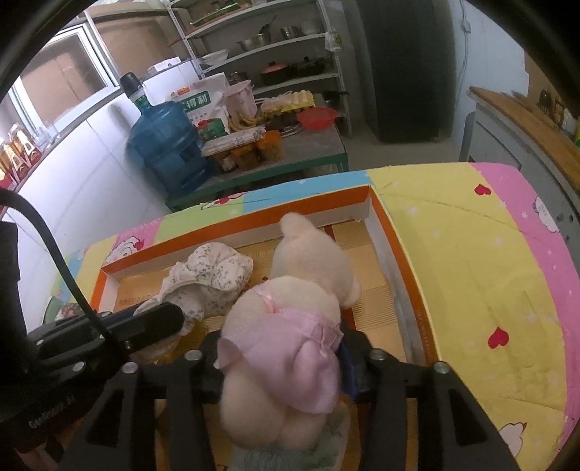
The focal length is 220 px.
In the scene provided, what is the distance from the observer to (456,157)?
1.254 meters

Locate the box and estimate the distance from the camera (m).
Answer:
[395, 253], 0.125 m

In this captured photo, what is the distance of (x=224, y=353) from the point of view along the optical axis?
6.8 centimetres

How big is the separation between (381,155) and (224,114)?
3.775 ft

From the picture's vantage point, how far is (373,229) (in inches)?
6.13

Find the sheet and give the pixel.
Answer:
(489, 271)

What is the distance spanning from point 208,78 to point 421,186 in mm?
1146

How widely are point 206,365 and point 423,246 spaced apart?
0.521 ft

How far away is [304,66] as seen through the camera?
1.244m

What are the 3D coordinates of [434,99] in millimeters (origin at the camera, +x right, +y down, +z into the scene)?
(1137, -1191, 1125)

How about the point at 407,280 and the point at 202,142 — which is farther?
the point at 202,142

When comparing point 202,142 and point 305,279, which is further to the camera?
point 202,142

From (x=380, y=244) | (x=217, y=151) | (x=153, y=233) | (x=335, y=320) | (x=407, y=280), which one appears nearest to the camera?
(x=335, y=320)

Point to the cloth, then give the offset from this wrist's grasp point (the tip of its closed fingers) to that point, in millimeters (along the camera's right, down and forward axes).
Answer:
(210, 275), offset (-52, -22, 11)

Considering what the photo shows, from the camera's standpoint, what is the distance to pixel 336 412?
73 mm

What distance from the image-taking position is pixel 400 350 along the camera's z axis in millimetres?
108

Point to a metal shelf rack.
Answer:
(275, 47)

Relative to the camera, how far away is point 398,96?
3.840 feet

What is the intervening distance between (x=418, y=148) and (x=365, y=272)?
1.829 metres

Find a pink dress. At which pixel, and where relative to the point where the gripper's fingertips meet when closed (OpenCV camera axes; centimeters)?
(290,326), offset (0.0, -1.1, -5.4)

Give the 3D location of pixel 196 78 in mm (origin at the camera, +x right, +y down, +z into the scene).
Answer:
(-681, -1312, 1180)

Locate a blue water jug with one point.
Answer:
[166, 145]

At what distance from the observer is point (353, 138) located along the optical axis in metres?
1.663
